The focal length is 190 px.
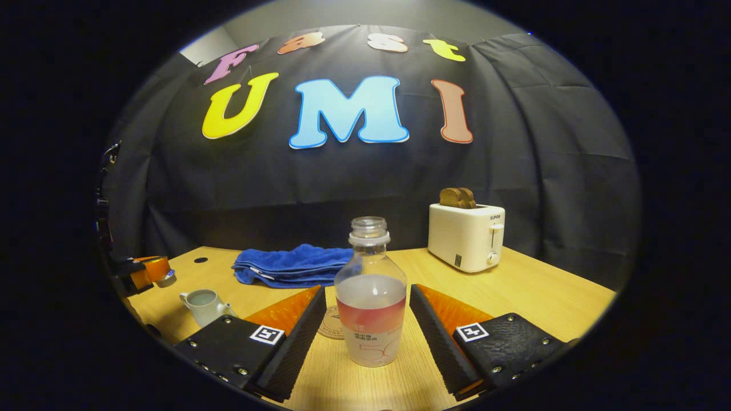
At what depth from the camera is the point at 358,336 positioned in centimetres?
12.1

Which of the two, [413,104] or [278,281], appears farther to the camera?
[413,104]

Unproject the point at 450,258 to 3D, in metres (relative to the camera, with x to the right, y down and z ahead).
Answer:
(0.200, 0.128, 0.390)

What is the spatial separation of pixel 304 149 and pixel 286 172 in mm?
96

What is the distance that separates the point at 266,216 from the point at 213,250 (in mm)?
327

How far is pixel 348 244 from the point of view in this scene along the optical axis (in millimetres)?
541

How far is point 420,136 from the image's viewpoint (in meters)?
0.522

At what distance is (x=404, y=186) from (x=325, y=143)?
276mm

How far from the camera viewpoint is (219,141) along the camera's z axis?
48.0 cm

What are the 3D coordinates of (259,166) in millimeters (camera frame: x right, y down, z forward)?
(-344, -163, 514)

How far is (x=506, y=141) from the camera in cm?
55.0

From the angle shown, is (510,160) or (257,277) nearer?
(257,277)

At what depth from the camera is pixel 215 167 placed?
478mm

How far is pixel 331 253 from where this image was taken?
42.7 centimetres

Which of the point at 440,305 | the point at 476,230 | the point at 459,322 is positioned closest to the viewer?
the point at 459,322

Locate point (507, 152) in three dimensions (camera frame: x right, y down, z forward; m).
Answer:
(0.580, -0.271, 0.551)

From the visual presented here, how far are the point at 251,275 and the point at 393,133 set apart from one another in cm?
58.0

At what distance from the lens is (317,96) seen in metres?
0.505

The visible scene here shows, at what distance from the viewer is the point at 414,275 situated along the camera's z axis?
0.371 m

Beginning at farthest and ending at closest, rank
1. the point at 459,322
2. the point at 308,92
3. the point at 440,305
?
the point at 308,92, the point at 440,305, the point at 459,322

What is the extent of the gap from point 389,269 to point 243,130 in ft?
2.292

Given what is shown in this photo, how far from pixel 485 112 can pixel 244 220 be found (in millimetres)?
1031

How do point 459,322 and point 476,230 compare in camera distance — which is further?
point 476,230
